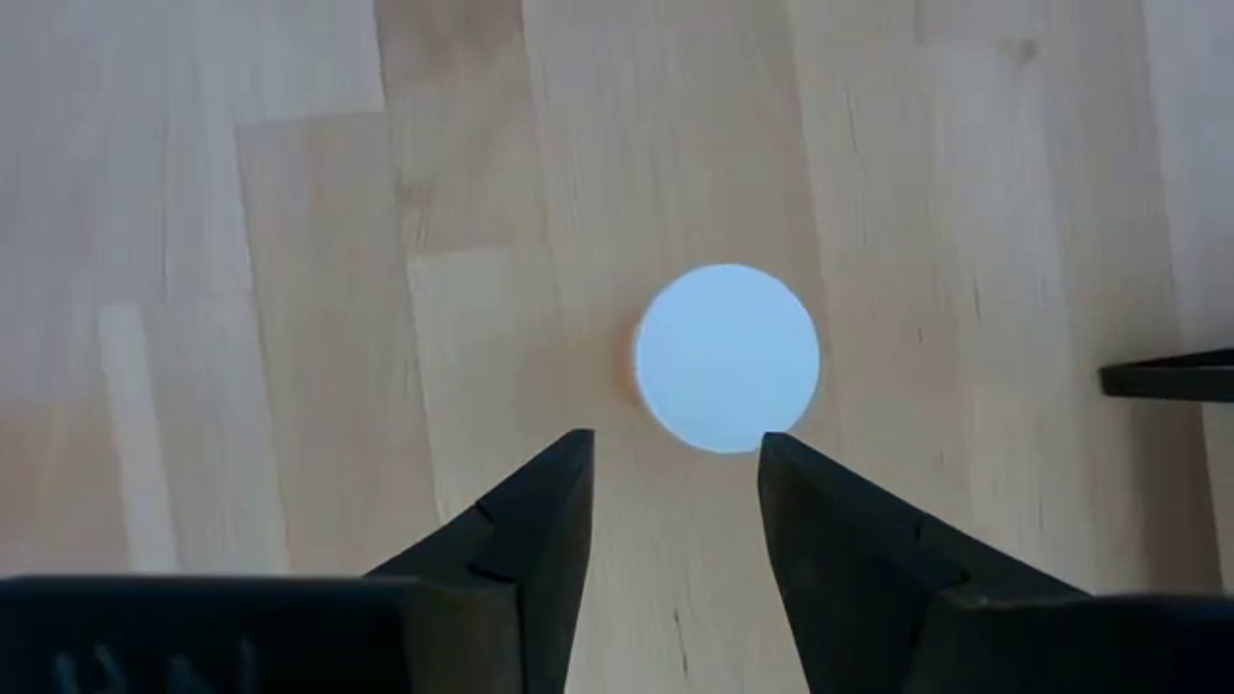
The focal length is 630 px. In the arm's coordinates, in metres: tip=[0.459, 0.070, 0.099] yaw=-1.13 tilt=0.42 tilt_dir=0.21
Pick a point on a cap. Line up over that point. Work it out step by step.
Cap: at (727, 361)
Where the gripper would land: (623, 426)
Gap right in the picture ≈ 0.018 m
Gap up in the picture ≈ 0.019 m
Picture right, in the arm's axes = (cos(yaw), sin(yaw)) = (cos(-1.13), sin(-1.13)) = (0.427, -0.904)
Picture up, in the arm's axes = (-sin(yaw), cos(yaw)) = (0.904, 0.427)
Move = gap right × picture right + gap up × picture up = 0.018 × (0.427, -0.904) + 0.019 × (0.904, 0.427) = (0.025, -0.008) m
Goal = tip + move = (0.459, 0.070) + (0.025, -0.008) = (0.484, 0.062) m
Distance to move = √(0.025² + (-0.008)²) = 0.026 m
Lined up before the move (within 0.02 m)? 0.026 ≥ 0.02, so no
